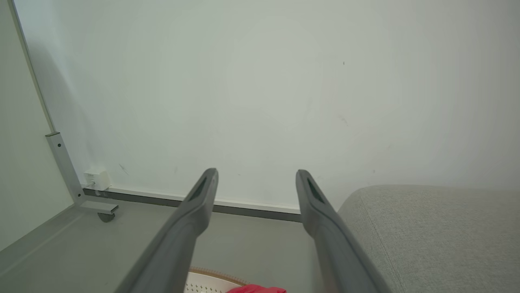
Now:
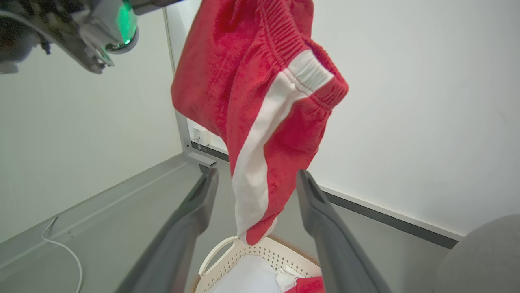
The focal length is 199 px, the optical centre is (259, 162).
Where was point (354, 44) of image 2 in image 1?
[227, 78]
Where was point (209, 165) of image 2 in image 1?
[109, 211]
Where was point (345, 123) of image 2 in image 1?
[238, 143]
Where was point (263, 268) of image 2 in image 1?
out of view
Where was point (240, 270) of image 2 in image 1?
out of view
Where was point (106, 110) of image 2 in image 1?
out of view
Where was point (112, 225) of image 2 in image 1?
out of view
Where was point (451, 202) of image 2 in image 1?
[331, 191]
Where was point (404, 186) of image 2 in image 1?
[296, 186]
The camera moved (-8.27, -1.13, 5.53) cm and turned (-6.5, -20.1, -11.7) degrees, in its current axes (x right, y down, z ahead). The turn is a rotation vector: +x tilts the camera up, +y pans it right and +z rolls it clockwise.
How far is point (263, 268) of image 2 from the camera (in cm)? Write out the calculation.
Match in image 1: out of view, so can't triangulate
Depth ≈ 51.1 cm
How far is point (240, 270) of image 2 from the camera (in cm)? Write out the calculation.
Match in image 1: out of view, so can't triangulate
Depth ≈ 49.4 cm
